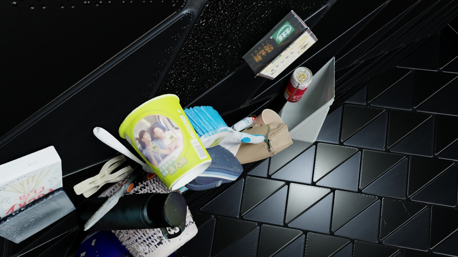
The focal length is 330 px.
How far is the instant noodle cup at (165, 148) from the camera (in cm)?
51.9
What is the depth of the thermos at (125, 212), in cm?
62.4
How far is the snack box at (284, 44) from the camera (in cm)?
57.2
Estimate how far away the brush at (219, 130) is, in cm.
71.5
